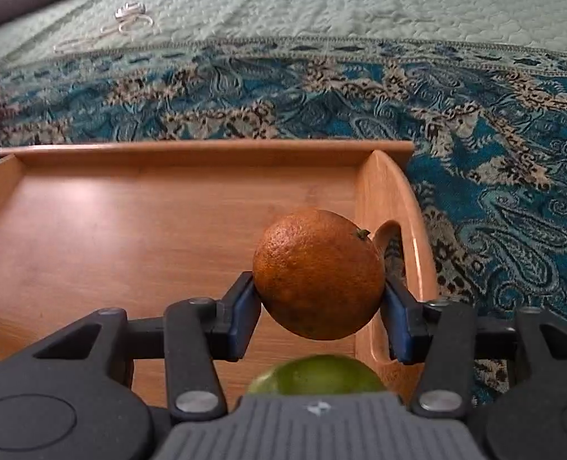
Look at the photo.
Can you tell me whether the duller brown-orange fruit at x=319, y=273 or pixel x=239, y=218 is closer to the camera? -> the duller brown-orange fruit at x=319, y=273
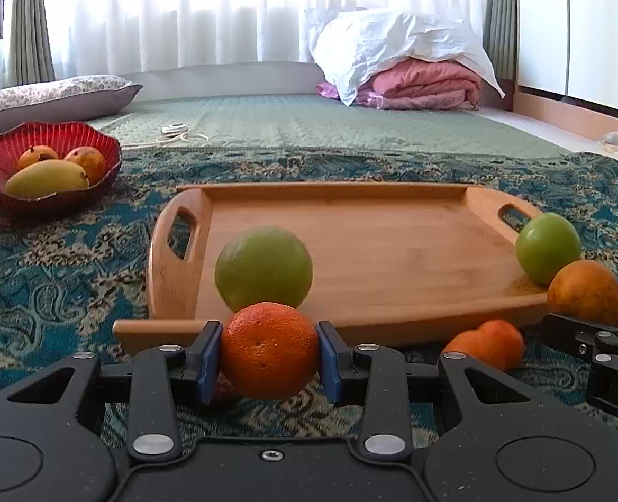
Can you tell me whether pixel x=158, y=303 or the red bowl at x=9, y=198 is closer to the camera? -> pixel x=158, y=303
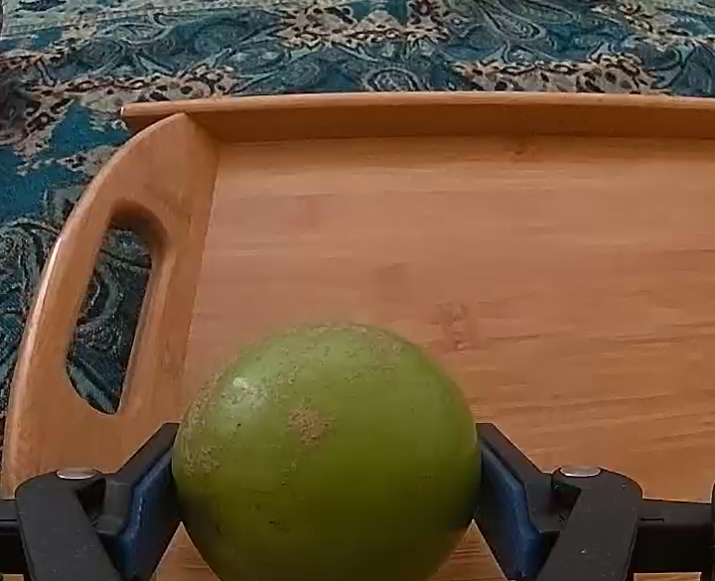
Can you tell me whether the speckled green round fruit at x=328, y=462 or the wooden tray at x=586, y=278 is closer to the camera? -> the speckled green round fruit
